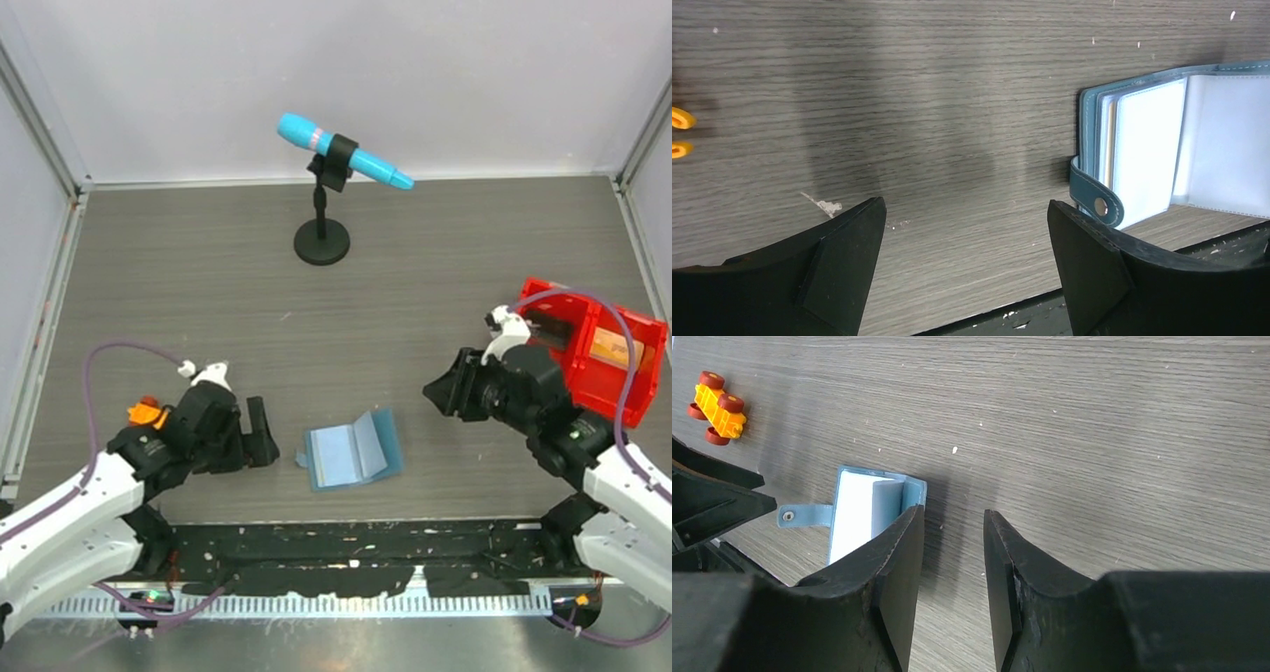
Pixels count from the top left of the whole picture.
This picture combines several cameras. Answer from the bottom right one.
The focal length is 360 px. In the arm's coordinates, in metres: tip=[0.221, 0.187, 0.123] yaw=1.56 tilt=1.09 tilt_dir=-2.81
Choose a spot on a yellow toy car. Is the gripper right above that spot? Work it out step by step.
Yellow toy car: at (717, 414)
Spot straight below the gripper: (1040, 515)
Offset right in the picture ≈ -0.400 m
Offset up in the picture ≈ 0.123 m
Picture right, in the arm's axes = (cos(yaw), sin(yaw)) = (cos(1.56), sin(1.56)) = (0.011, 1.000)
Picture up, in the arm's axes = (-sin(yaw), cos(yaw)) = (-1.000, 0.011)
Move = offset right × picture right + offset up × picture up = -0.400 × (0.011, 1.000) + 0.123 × (-1.000, 0.011) = (-0.127, -0.399) m
Target = tip + move = (0.221, 0.187) + (-0.127, -0.399) = (0.094, -0.212) m
Distance to move = √((-0.127)² + (-0.399)²) = 0.419 m
Lined up (within 0.02 m)? 0.419 ≥ 0.02, so no
